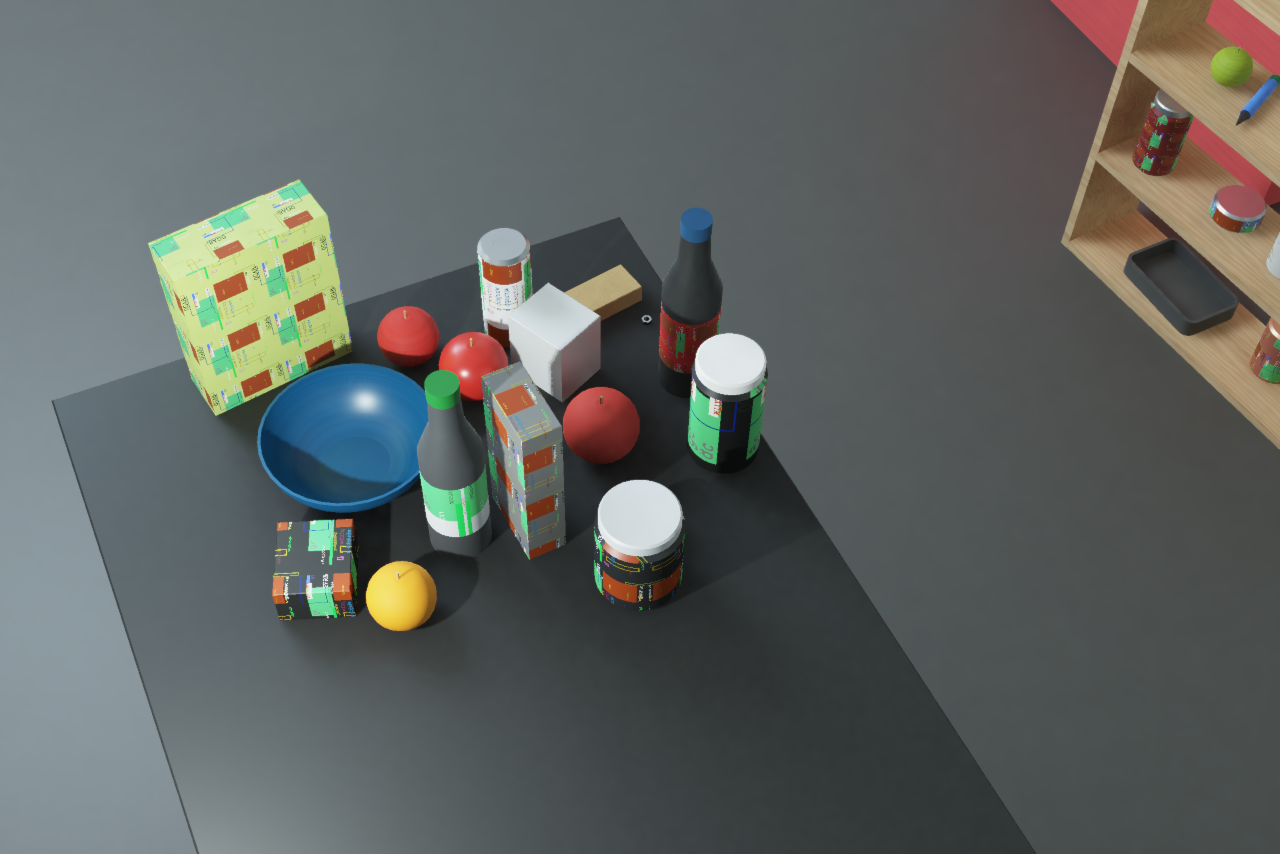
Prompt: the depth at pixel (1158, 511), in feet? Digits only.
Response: 8.4

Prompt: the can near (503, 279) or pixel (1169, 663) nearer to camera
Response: can near (503, 279)

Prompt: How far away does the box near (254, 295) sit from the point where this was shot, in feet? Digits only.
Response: 5.1

